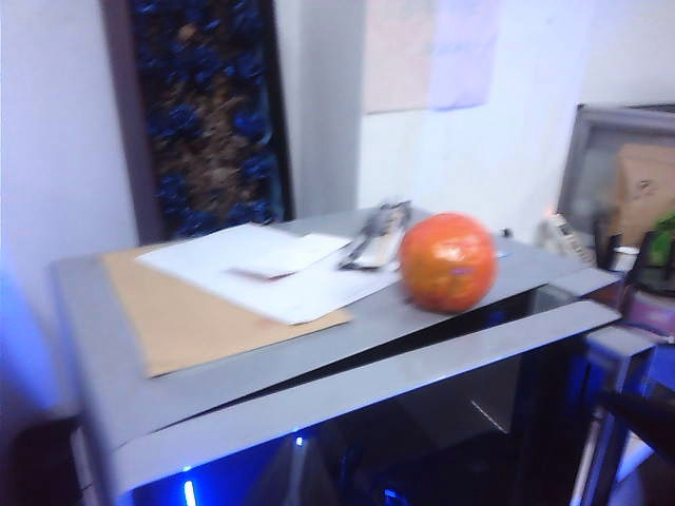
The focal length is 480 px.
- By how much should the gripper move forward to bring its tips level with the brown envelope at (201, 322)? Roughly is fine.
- Roughly 21 cm ahead of the tips.
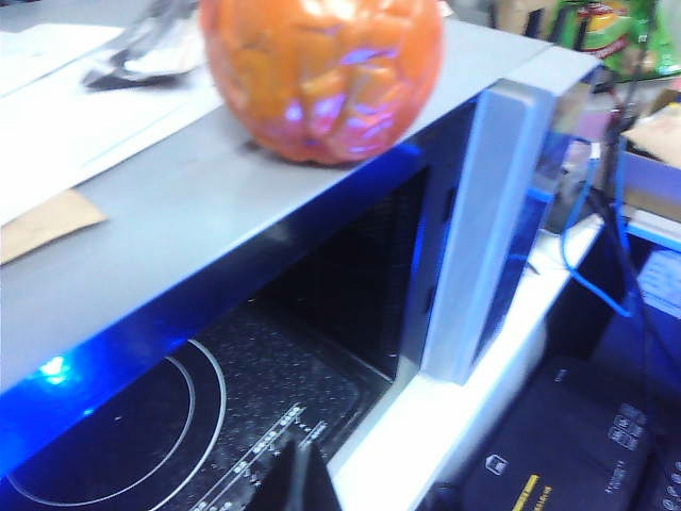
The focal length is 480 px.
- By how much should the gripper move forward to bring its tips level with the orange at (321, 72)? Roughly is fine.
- Roughly 7 cm ahead of the tips.
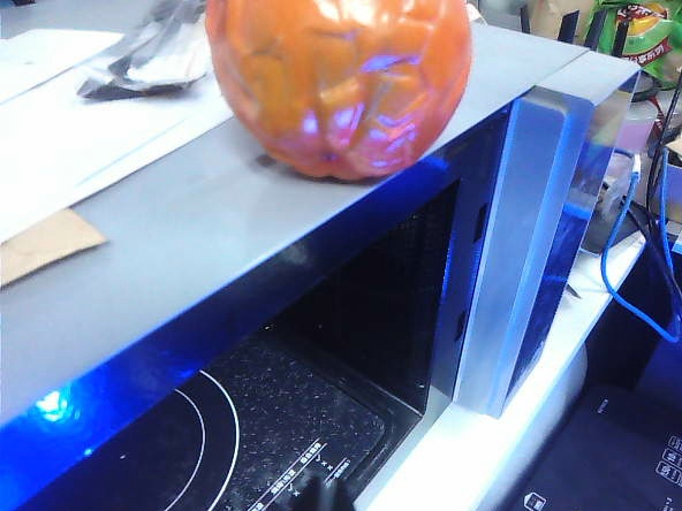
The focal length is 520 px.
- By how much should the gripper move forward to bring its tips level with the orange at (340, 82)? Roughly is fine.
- Roughly 7 cm ahead of the tips.
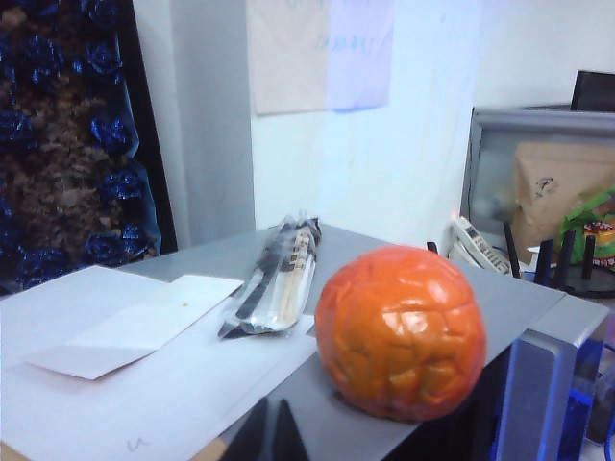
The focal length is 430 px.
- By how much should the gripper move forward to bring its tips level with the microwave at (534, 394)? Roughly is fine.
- Roughly 13 cm ahead of the tips.
